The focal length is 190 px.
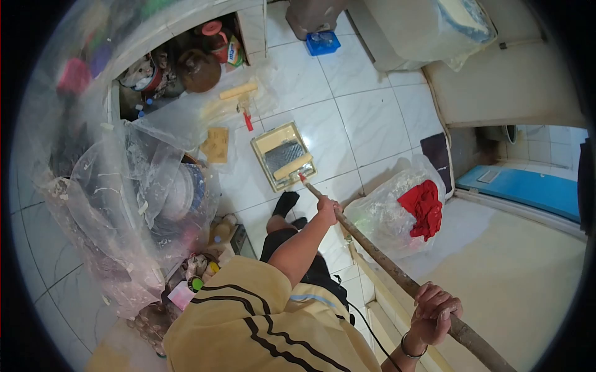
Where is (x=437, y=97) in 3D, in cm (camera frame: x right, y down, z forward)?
(109.5, -72.2, 112.9)

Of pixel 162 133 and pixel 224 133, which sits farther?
pixel 224 133

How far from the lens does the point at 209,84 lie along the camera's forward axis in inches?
36.67

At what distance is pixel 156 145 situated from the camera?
0.80 metres

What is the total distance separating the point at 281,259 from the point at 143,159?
30.82 inches

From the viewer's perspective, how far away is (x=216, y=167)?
109.5cm

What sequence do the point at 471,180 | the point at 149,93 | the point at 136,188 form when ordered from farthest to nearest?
the point at 471,180 → the point at 149,93 → the point at 136,188

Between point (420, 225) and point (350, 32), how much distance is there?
1.35 metres

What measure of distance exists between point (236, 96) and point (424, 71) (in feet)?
4.92

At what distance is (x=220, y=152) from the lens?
108.6 centimetres

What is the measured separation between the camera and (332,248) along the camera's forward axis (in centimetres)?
134.5

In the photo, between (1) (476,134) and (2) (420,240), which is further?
(1) (476,134)

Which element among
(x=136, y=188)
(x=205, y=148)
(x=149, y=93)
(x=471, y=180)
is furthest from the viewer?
(x=471, y=180)

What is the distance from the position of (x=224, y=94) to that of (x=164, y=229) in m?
0.82

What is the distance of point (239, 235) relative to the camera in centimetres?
100.4

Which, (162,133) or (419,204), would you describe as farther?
(419,204)

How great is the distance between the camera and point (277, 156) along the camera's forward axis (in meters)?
1.12

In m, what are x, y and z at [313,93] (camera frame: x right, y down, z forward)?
(0.074, -0.595, 1.114)

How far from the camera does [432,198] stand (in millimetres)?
814

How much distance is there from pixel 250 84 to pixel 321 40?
0.54 meters

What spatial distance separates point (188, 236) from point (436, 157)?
1.75 m

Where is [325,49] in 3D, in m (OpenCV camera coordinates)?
(0.157, -0.912, 1.025)

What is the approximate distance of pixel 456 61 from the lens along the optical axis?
678 mm
